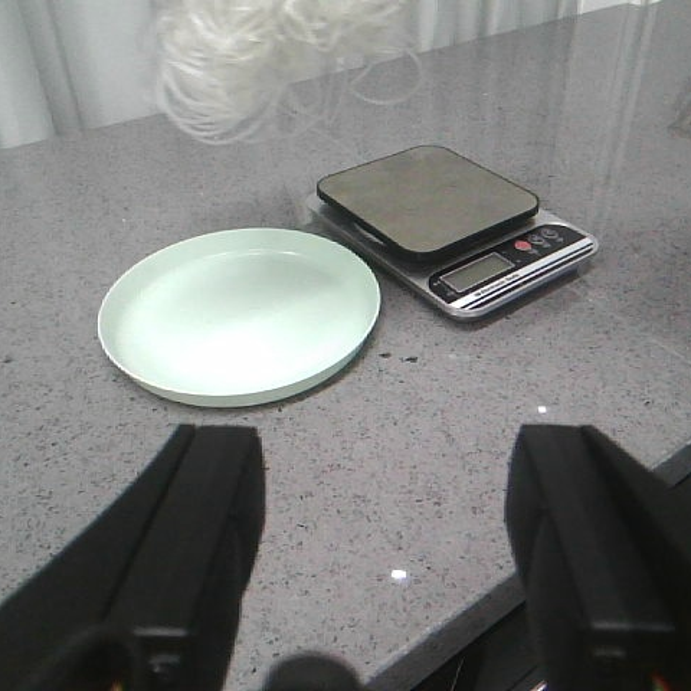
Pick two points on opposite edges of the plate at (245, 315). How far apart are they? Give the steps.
Real span ~ 17.8 cm
Opposite edges: (98, 329), (379, 306)
Span in the image = sqrt((379 - 98)**2 + (329 - 306)**2) = 282 px
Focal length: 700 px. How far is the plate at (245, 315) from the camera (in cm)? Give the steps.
Depth = focal length * real span / span in the image = 700 * 17.8 / 282 = 44.2 cm
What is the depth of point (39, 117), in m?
0.72
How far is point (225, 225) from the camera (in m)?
0.59
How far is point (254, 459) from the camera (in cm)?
10.6
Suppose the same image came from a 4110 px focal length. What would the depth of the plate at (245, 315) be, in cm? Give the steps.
Depth = focal length * real span / span in the image = 4110 * 17.8 / 282 = 259.4 cm
